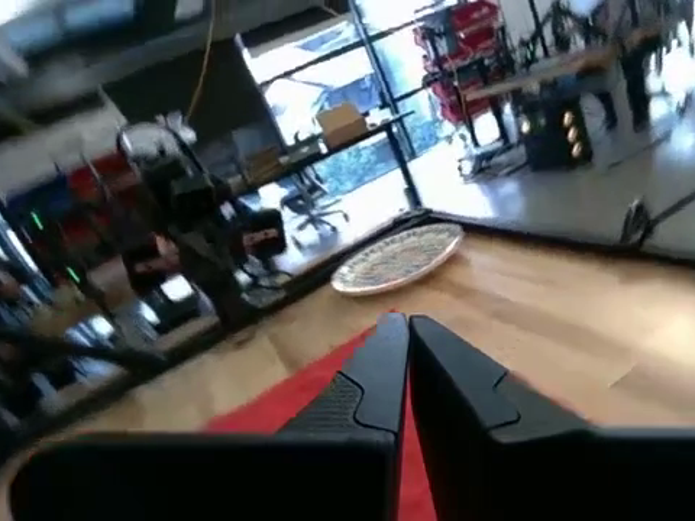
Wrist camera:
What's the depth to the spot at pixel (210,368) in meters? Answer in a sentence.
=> Its depth is about 0.6 metres.
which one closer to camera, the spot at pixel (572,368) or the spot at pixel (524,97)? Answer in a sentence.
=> The spot at pixel (572,368) is nearer the lens.
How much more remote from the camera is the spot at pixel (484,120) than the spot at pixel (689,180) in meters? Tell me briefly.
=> About 1.8 metres.
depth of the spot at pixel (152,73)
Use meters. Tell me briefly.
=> Roughly 3.7 metres.
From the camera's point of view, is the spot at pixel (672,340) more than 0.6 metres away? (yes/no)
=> no
